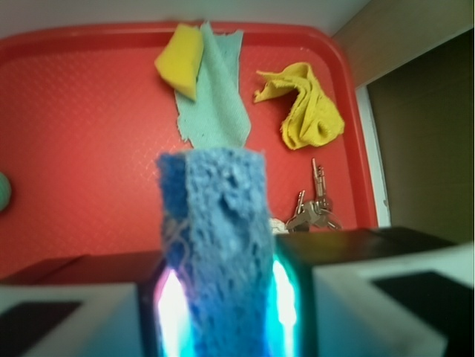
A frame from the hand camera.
object width the yellow sponge seen at (180, 66)	39 millimetres
the yellow sponge seen at (180, 66) tip-to-tip length	57 millimetres
depth reading for the yellow sponge seen at (180, 66)	210 millimetres
the pale cloth seen at (219, 96) observed depth	231 millimetres
